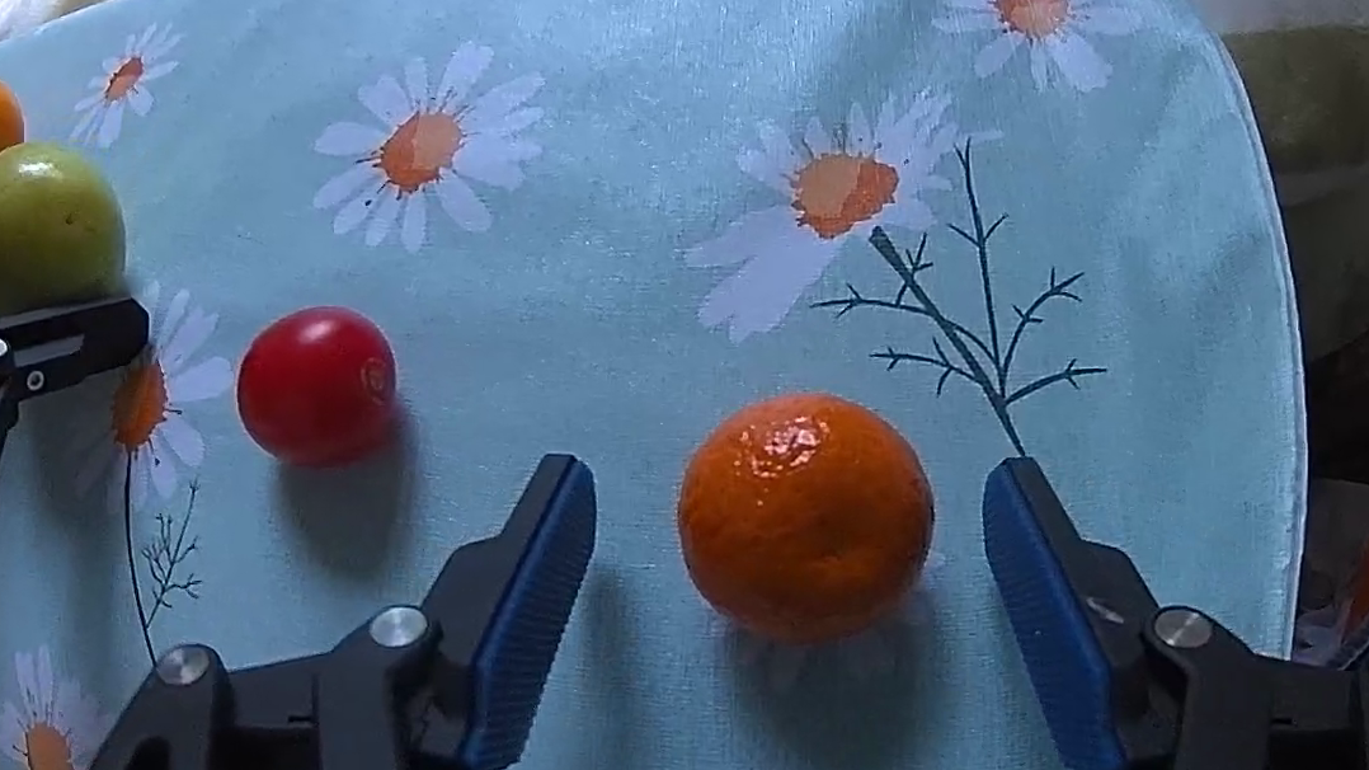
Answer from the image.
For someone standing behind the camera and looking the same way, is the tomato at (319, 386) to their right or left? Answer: left
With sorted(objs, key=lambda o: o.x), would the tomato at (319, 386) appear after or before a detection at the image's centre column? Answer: before
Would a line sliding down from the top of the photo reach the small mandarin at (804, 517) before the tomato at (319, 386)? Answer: no
